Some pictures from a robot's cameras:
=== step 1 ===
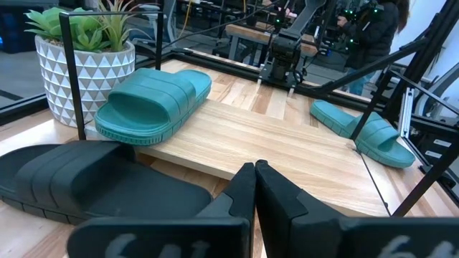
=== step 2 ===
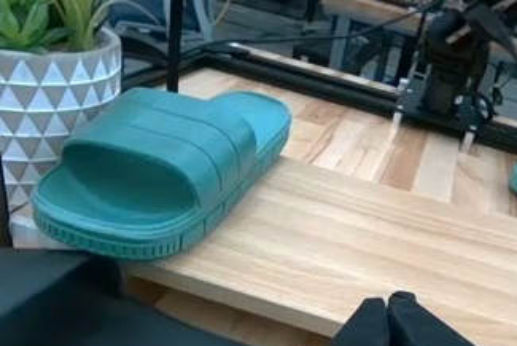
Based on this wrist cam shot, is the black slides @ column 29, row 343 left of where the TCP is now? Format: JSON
{"estimate": true}
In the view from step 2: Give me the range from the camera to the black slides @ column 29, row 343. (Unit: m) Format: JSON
{"estimate_m": 0.235}
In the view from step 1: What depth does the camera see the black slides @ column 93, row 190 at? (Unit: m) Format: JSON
{"estimate_m": 0.237}
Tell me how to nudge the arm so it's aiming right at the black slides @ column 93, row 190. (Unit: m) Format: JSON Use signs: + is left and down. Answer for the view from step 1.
{"left_m": 0.152, "down_m": 0.082}
